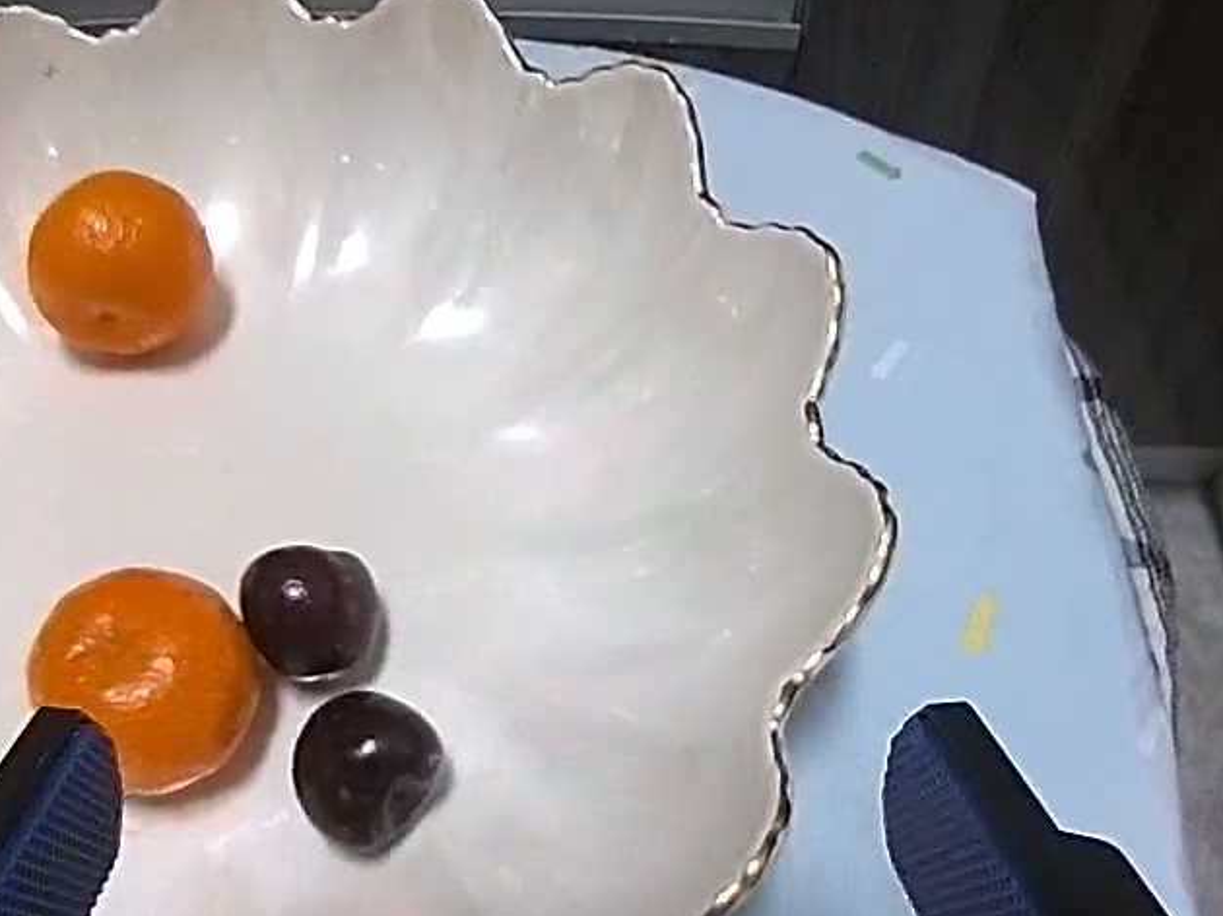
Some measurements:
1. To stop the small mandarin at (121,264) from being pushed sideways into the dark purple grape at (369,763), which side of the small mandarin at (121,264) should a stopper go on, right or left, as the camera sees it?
Right
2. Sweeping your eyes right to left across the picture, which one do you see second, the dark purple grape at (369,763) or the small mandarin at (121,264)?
The small mandarin
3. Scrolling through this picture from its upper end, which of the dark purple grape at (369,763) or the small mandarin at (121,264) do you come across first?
The small mandarin
